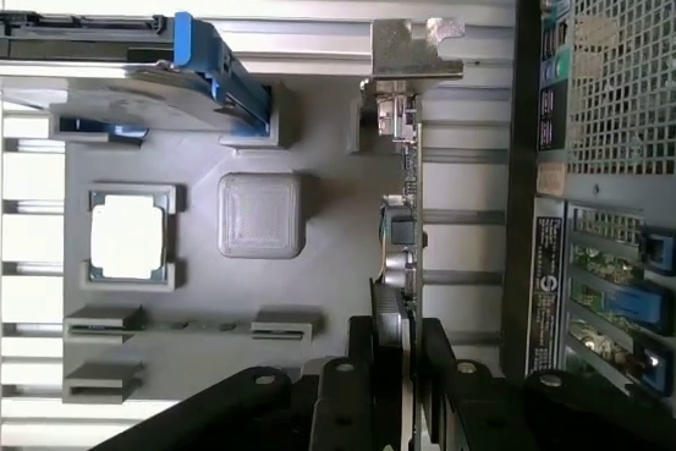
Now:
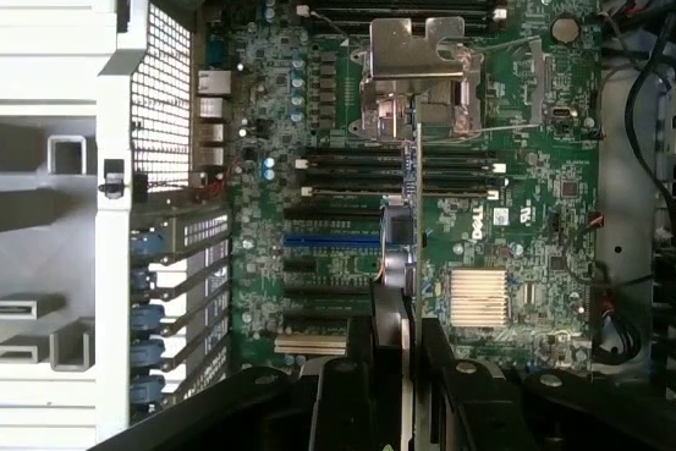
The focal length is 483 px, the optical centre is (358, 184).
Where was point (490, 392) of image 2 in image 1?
on the gripper
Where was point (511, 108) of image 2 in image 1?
out of view
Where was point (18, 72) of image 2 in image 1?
[263, 17]
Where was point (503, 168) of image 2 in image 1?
out of view
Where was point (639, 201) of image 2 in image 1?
out of view
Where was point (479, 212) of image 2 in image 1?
out of view
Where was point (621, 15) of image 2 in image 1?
out of view
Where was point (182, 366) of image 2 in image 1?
hidden
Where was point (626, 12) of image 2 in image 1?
out of view
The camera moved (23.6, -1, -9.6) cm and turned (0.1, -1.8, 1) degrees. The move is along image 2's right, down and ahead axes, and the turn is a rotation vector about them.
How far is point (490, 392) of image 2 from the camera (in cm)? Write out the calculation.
Match in image 1: it moves with the camera, so can't triangulate
Depth by eye ≈ 9.6 cm
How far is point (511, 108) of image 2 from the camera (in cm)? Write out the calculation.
Match in image 1: out of view, so can't triangulate
Depth by eye ≈ 36.7 cm
